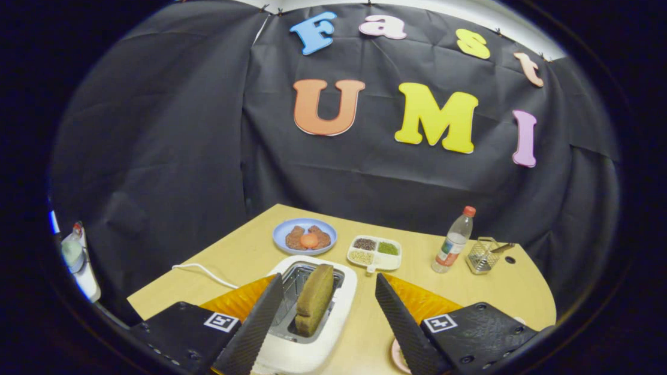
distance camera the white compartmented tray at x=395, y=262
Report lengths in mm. Around 496 mm
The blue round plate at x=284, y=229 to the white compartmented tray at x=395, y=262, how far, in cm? Around 37.2 cm
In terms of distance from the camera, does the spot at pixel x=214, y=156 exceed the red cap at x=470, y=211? Yes
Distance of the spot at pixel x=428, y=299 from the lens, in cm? Around 8.9 cm
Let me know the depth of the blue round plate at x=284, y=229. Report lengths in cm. Around 61.7 cm
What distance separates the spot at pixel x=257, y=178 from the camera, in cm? Around 89.9 cm
